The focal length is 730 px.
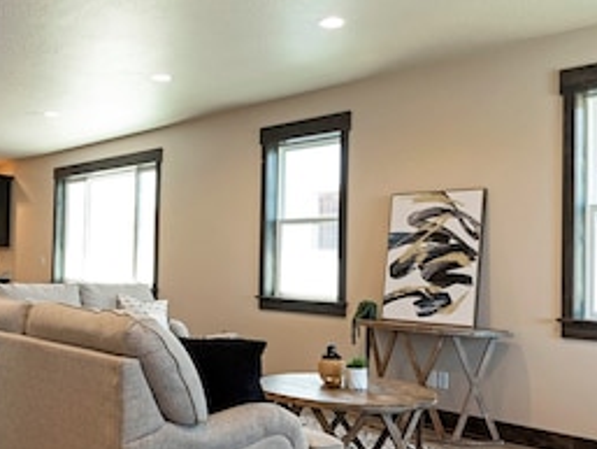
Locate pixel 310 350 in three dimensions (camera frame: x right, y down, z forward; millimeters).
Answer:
(72, 1057, 6179)

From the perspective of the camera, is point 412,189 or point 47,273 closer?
point 412,189

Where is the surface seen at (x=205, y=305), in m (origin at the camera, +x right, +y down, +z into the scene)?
(-0.94, 0.81, 7.15)

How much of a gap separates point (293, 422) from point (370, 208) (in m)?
3.35

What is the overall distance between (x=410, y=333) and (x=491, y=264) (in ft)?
2.48

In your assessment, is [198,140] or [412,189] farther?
[198,140]

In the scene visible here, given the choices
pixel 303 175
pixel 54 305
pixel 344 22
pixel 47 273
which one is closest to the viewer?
pixel 54 305

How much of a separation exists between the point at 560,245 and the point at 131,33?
3.05m

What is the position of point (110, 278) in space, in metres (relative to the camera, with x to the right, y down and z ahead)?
(-2.33, 0.66, 8.67)

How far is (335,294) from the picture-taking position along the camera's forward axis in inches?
239

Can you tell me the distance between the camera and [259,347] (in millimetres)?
2767

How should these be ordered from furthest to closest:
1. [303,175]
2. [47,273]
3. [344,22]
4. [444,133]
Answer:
[47,273]
[303,175]
[444,133]
[344,22]

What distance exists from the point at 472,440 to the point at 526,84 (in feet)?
7.77

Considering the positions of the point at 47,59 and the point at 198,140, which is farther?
the point at 198,140

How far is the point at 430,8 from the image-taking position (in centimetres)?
432

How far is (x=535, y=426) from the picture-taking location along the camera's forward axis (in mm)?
4910

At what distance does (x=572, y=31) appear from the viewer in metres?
4.83

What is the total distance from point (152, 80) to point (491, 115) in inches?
101

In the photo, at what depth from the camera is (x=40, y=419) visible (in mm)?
2468

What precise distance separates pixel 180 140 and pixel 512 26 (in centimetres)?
382

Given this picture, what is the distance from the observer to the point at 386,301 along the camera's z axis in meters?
5.49

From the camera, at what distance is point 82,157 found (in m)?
9.03

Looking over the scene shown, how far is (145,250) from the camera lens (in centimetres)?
804
